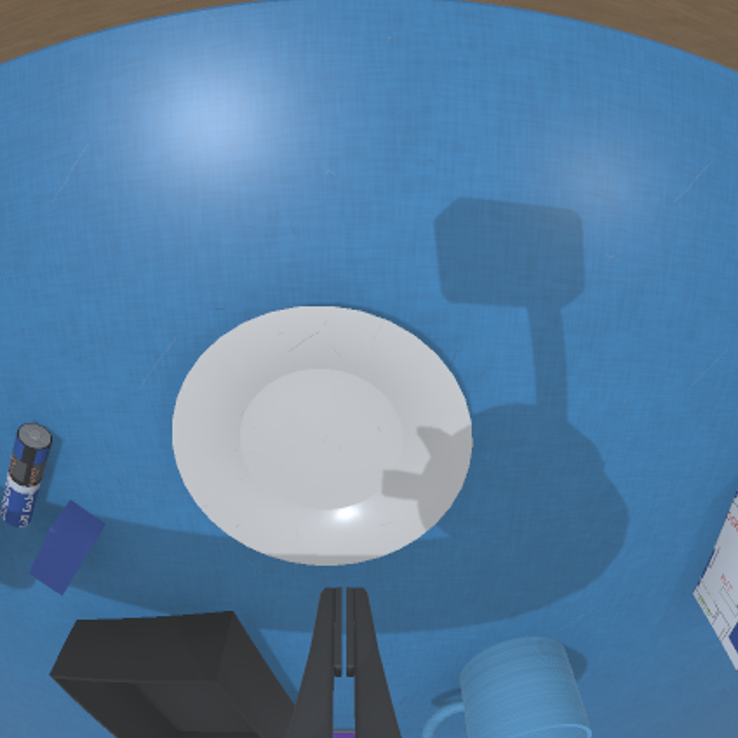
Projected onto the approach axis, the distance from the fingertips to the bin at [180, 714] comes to 11.4 cm.
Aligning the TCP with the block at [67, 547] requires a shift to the left.
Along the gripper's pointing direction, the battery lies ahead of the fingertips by 11.0 cm.
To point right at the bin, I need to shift 13.7 cm to the left and 34.0 cm down.
